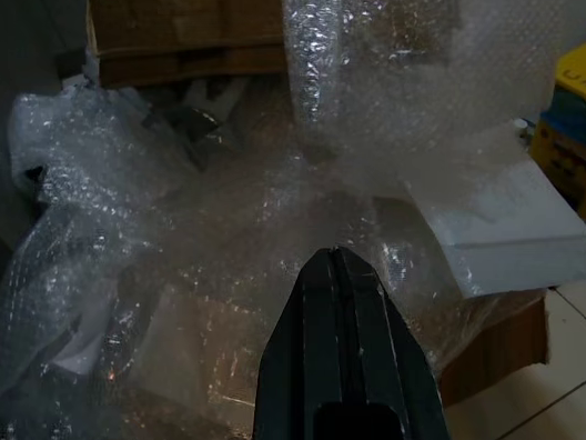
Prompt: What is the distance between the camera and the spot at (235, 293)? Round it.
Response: 15 inches or so.

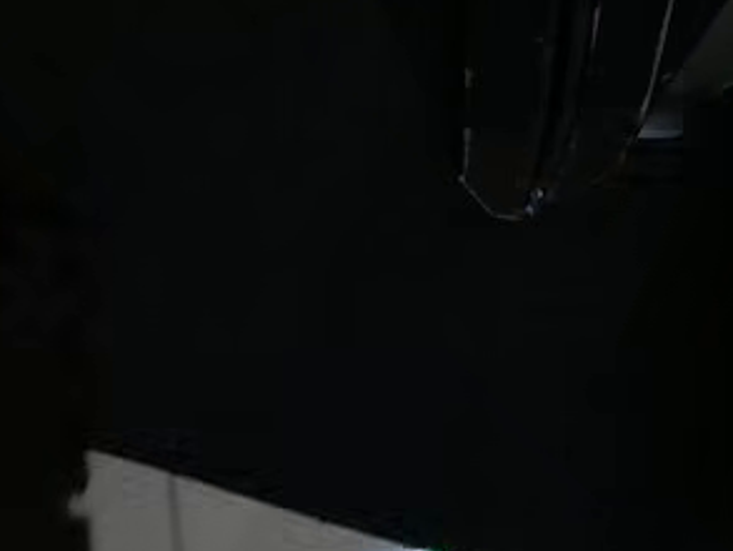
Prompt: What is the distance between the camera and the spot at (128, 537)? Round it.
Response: 25 inches or so.

